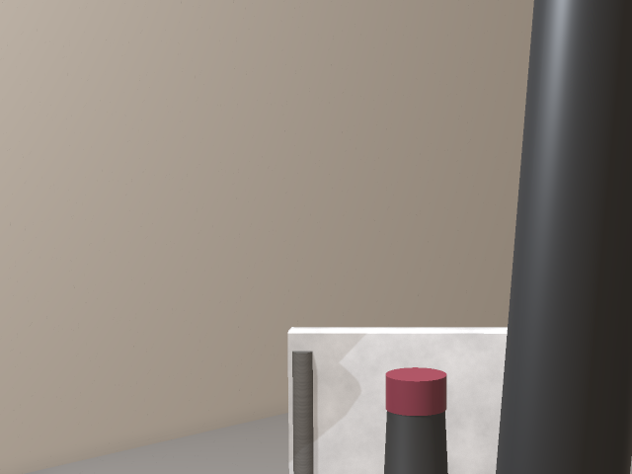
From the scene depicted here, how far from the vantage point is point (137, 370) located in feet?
15.387

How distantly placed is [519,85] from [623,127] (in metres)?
5.216

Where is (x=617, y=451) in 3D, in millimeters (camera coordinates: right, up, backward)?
(112, -80, -588)

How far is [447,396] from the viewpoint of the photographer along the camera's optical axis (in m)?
2.166

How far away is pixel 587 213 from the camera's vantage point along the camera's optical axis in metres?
0.567

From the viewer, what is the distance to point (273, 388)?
199.14 inches

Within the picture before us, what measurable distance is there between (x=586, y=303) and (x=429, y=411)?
20.6cm

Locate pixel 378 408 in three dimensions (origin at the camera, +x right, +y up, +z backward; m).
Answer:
(0.086, -0.234, -2.173)

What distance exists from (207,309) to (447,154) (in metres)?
1.140

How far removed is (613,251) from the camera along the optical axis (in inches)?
22.44

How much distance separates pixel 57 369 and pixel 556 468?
4011 millimetres

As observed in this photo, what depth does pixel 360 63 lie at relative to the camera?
5.176m

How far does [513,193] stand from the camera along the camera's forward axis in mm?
5749

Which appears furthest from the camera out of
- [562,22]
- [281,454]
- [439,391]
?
[281,454]

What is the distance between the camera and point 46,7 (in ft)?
14.298

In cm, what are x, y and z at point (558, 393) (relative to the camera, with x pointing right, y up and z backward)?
(8.9, -5.7, -58.0)

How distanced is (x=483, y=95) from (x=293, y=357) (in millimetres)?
3546

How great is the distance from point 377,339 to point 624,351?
1.582 metres

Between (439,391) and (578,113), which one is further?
(439,391)

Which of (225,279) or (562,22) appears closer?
(562,22)

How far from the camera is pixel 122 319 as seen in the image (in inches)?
182.49

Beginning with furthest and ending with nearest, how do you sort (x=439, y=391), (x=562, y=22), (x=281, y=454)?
(x=281, y=454) > (x=439, y=391) > (x=562, y=22)

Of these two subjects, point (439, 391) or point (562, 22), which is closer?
point (562, 22)
